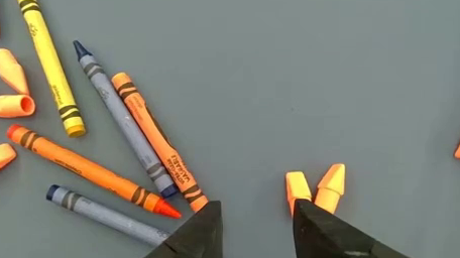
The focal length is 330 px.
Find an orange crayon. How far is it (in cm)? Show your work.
Position in the image: (23, 136)
Edge pixels: (8, 129), (180, 216)
Apparent span = √((180 - 8)² + (216 - 129)²) = 193 px
True span ≈ 9.3 cm
Distance = focal length · true span / apparent span = 330 · 9.3 / 193 = 15.9 cm
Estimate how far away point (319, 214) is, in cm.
9.2
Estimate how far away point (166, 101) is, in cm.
16.7
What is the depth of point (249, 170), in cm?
16.4
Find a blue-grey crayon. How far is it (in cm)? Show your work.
Position in the image: (93, 70)
Edge pixels: (75, 41), (171, 194)
Apparent span = √((171 - 75)² + (194 - 41)²) = 181 px
True span ≈ 9.2 cm
Distance = focal length · true span / apparent span = 330 · 9.2 / 181 = 16.8 cm
